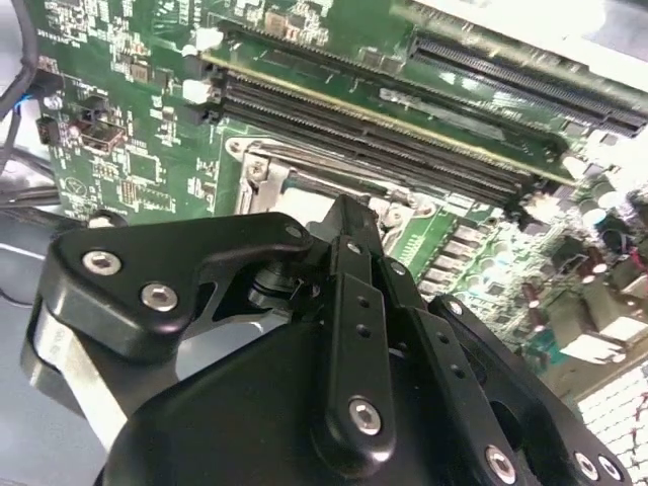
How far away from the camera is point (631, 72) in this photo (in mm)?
80

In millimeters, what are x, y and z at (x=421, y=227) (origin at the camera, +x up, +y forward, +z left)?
(6, 202, -50)

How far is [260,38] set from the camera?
0.151 m

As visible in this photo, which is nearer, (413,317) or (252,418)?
(252,418)

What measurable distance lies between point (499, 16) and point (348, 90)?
6.8cm

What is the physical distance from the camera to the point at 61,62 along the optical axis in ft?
0.570

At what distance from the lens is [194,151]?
194 mm

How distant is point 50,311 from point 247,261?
0.043 m

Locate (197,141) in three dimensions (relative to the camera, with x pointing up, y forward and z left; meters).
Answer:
(0.047, 0.189, 0.059)

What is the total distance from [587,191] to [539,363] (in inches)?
4.80

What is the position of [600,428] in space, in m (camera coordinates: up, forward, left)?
(-0.095, 0.200, -0.140)

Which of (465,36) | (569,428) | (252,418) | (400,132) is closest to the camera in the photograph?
(252,418)

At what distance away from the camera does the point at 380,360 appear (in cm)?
7.8

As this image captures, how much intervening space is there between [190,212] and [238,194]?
37 mm

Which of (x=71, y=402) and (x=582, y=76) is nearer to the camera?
(x=71, y=402)

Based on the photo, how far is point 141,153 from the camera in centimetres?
19.9

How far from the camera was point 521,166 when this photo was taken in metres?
0.136

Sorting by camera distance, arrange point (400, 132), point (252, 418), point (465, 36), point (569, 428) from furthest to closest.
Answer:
point (400, 132), point (465, 36), point (569, 428), point (252, 418)

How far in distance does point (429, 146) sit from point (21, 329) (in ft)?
0.782

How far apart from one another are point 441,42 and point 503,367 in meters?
0.109

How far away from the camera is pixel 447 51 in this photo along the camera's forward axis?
13.8 centimetres

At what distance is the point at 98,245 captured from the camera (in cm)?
7.7
